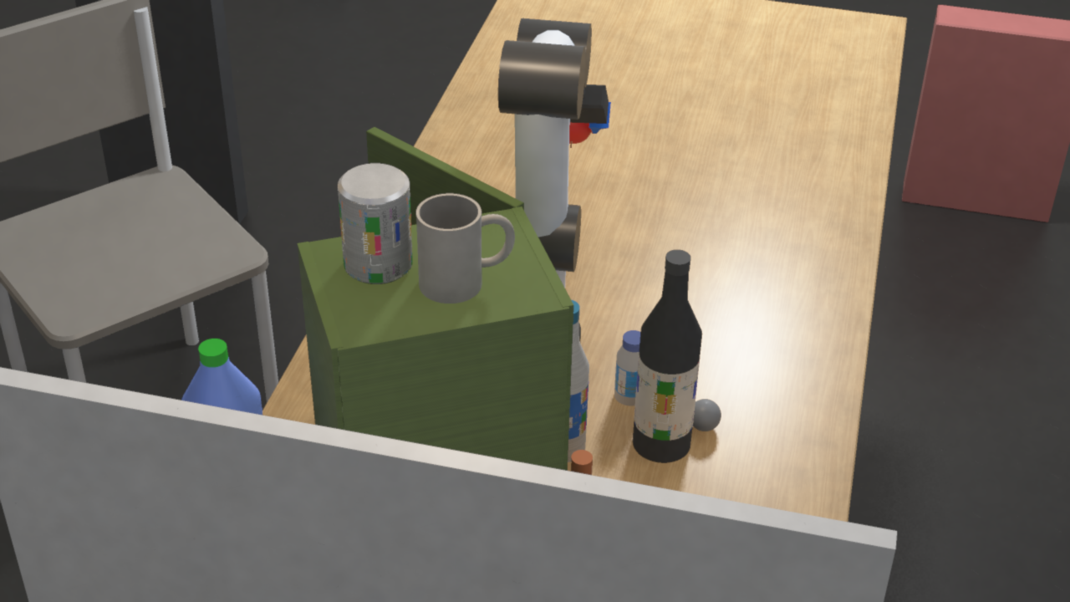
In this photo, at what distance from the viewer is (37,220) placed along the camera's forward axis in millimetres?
3013

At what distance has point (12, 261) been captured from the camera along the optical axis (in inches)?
114.48

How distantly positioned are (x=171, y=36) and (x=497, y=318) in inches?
84.40

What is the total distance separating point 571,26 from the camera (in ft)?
6.926

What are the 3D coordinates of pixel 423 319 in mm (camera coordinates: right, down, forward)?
(-115, 19, 1601)

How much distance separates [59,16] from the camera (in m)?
2.852

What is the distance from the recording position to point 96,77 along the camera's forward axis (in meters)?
2.959

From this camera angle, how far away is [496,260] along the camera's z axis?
164.0 cm

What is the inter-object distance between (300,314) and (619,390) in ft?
5.250

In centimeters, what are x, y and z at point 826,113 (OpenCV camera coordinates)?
(50.3, -32.4, 267.6)

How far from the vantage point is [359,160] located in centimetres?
403.9

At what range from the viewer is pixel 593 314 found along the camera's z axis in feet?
7.308

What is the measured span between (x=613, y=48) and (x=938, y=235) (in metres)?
1.321

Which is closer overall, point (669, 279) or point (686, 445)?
point (669, 279)

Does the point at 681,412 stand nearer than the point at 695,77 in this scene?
Yes

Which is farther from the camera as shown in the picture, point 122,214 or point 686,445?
point 122,214

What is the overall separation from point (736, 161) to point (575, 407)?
77.0cm
